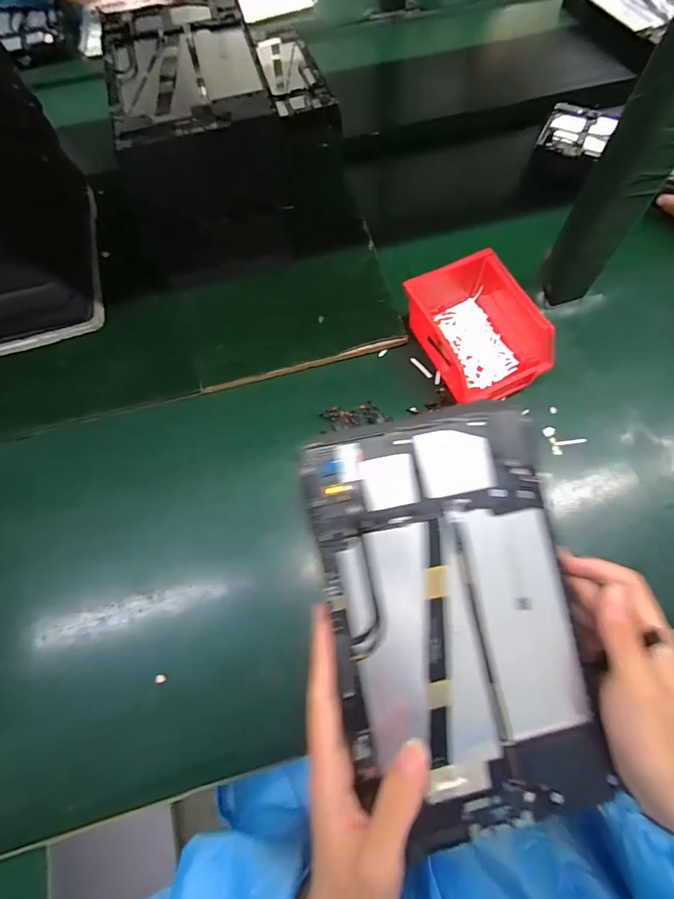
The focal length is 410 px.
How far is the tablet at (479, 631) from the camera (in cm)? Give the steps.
Edges: (407, 419), (493, 828)
Physical size ≈ 25.8 cm
Size in pixels = √((493 − 407)² + (828 − 419)²) = 418 px
Distance from the camera = focal length × physical size ÷ size in pixels = 410 × 25.8 ÷ 418 = 25.3 cm
